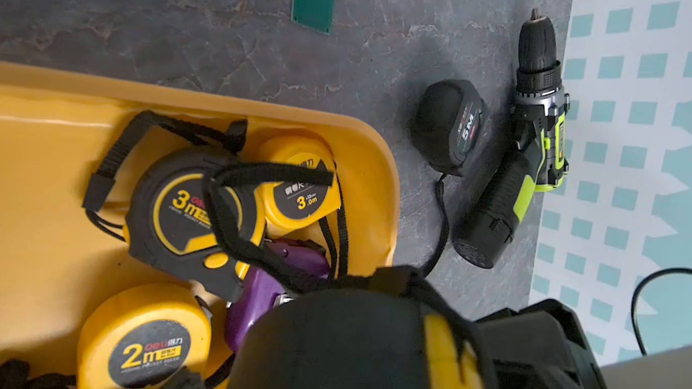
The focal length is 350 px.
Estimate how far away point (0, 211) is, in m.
0.146
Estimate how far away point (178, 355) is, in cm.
18.7
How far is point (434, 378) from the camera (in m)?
0.072
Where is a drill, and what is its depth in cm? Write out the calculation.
Pixel: (532, 169)
Endpoints: (490, 268), (557, 59)
Span in pixels = √((557 - 490)² + (268 - 59)²) = 219 px
Physical span ≈ 22.5 cm
Depth = focal length · physical span / span in pixels = 350 · 22.5 / 219 = 36.0 cm
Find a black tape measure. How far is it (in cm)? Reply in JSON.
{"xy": [169, 237], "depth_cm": 17.1}
